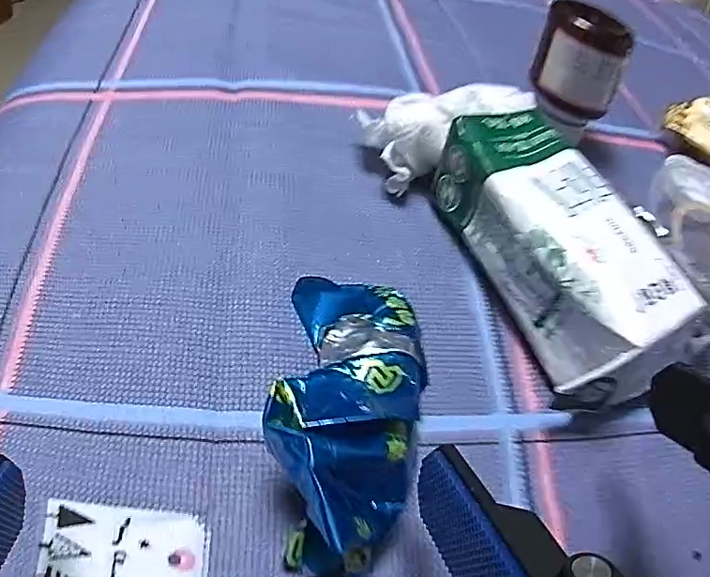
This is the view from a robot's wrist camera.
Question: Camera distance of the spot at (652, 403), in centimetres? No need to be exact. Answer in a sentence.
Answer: The camera is 13cm from the spot at (652, 403).

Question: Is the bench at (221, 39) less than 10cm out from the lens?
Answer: no

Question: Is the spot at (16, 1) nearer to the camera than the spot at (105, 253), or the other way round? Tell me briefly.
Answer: Closer: the spot at (105, 253)

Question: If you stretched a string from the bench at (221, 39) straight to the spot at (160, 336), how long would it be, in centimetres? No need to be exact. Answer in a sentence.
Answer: My estimate is 20cm.

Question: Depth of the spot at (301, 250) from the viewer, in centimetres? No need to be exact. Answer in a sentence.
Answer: I'd estimate 20cm.

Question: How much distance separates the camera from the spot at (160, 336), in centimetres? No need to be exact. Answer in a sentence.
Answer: That's 17cm.

